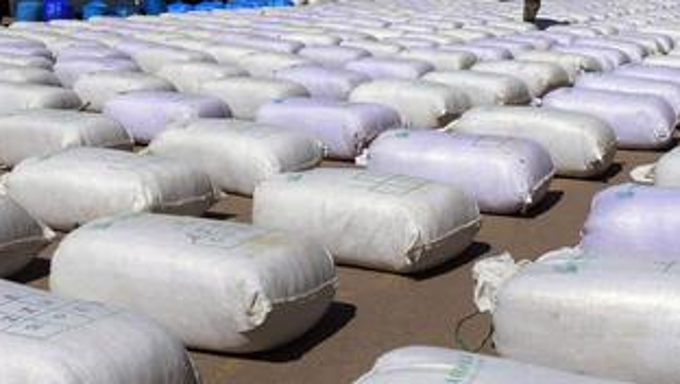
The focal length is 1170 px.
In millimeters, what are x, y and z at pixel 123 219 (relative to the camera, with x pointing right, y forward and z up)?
(-758, 4085, -95)

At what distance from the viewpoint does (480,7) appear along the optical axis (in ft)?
61.0

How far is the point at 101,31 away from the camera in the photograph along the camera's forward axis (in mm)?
12968

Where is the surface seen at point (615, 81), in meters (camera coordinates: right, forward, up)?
(1.91, 8.12, 0.76)

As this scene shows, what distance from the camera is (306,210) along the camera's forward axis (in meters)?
4.70

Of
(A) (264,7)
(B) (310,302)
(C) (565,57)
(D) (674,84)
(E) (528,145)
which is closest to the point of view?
(B) (310,302)

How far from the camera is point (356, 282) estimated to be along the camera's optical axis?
4.63 m

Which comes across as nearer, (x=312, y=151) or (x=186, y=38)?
(x=312, y=151)

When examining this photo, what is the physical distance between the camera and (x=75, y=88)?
842 centimetres

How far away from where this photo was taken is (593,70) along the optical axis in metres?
9.96

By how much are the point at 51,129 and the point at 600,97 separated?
3.46 metres

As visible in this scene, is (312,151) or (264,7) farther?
(264,7)

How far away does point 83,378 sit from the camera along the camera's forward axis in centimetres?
281

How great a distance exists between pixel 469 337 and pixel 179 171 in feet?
5.32

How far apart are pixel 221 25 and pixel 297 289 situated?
410 inches

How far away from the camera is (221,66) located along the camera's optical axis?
940 cm

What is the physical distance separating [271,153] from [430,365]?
3.14m

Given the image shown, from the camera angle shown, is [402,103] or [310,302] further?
[402,103]

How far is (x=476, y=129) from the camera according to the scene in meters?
6.63

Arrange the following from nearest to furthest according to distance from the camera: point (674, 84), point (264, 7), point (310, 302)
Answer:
point (310, 302) < point (674, 84) < point (264, 7)

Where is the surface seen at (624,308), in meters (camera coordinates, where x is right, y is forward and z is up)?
(0.80, 3.35, -0.33)

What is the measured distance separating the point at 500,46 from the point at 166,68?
3288 mm

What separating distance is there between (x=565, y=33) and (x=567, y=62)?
2765 millimetres
